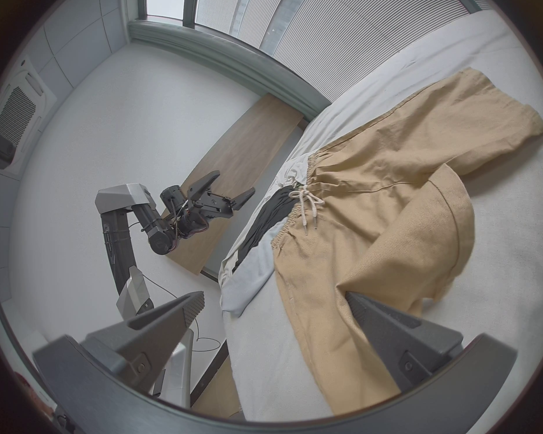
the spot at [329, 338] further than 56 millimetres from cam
Yes
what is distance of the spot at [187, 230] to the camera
32.9 centimetres
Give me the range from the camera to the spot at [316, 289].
20.2 centimetres
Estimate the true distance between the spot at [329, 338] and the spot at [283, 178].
51.2 centimetres
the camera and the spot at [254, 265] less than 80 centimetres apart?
Yes
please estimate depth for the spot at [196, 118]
96.3 centimetres
